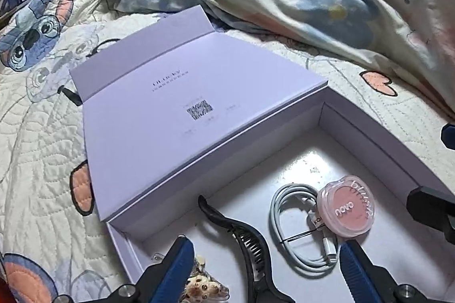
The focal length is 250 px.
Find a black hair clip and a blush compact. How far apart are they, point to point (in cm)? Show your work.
Black hair clip: at (251, 240), depth ≈ 18.1 cm
Blush compact: at (346, 202), depth ≈ 19.1 cm
Gap in the image plane ≈ 8.1 cm
Depth gap = 19.1 - 18.1 = 1.0 cm
Total distance = √(gap in the image plane² + depth gap²) = √(8.1² + 1.0²) = 8.2 cm
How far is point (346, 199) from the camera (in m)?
0.193
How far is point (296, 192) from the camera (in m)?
0.206
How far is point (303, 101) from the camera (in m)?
0.205
